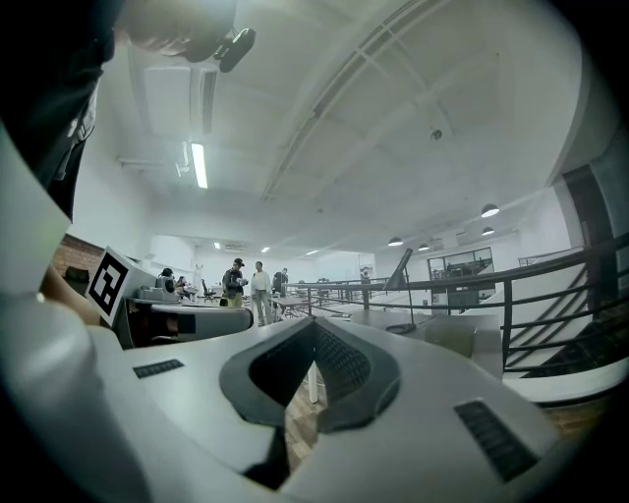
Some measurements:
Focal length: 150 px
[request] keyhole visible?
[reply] No
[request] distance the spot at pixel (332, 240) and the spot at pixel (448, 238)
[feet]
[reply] 16
